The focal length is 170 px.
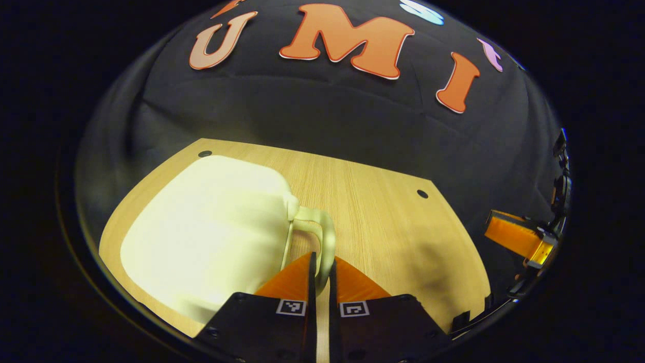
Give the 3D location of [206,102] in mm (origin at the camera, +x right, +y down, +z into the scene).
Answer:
(-465, -363, 465)

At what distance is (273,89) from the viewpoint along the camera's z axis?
46.4 centimetres

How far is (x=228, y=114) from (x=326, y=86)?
0.39 metres

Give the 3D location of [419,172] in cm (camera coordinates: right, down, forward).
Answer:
(44.3, -5.1, 66.2)

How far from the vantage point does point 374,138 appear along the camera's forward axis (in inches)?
22.47

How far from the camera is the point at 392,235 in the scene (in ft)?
1.26

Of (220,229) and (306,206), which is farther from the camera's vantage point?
(306,206)

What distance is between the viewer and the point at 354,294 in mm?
77

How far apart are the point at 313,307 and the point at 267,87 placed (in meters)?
0.62

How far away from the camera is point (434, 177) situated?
68.3 cm

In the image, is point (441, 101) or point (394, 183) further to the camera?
point (394, 183)

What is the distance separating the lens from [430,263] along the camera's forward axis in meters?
0.30

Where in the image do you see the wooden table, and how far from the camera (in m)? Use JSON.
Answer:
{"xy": [391, 219], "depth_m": 0.437}

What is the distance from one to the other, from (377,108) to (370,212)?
375 millimetres

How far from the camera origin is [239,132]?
1.949 ft

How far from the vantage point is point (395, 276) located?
274 mm

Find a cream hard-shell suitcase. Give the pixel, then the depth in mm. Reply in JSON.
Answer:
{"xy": [211, 229], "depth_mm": 149}

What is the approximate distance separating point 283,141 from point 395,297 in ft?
2.15

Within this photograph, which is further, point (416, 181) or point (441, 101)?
point (416, 181)
